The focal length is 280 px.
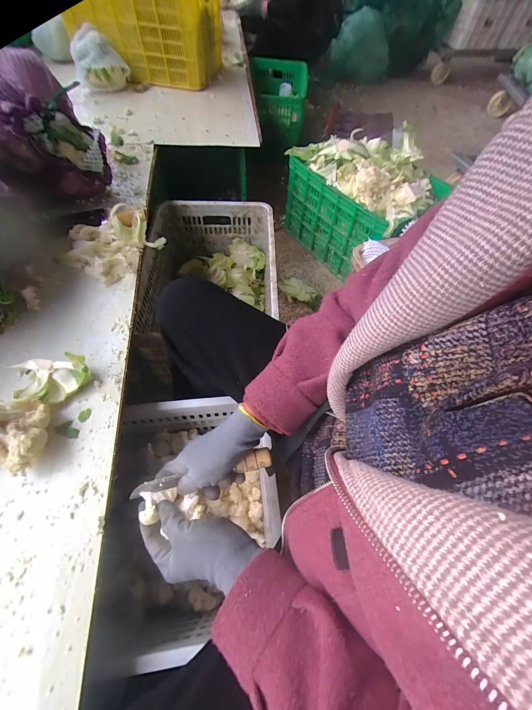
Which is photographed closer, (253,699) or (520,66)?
(253,699)

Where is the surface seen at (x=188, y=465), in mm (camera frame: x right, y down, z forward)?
(-94, 133, 345)

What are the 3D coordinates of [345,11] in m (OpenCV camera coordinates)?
(0.508, -2.186, 1.812)

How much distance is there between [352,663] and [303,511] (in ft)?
0.354

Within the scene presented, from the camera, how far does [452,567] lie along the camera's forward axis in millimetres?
92

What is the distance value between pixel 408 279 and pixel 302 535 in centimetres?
25.2

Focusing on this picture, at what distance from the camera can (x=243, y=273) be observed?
101.2 centimetres

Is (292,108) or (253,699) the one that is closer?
(253,699)

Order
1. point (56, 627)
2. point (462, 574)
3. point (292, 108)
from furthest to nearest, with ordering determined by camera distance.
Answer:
point (292, 108)
point (56, 627)
point (462, 574)

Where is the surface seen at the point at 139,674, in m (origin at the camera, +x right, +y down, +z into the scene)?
(-0.155, 0.390, 0.348)

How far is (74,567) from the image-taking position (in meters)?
0.346

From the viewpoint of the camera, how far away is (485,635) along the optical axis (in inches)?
3.15

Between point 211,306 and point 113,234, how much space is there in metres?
0.376

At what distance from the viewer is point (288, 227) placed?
1.271 meters

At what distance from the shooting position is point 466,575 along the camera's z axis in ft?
0.289

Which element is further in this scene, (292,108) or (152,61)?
(292,108)

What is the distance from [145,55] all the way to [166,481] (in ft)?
4.866

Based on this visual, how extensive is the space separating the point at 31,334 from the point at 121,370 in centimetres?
19.0

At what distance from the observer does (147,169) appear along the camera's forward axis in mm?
852

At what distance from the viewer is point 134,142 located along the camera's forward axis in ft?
3.063

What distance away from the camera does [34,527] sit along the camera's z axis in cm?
36.8

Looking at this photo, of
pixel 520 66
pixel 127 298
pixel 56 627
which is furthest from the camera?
pixel 520 66

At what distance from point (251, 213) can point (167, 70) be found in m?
0.738
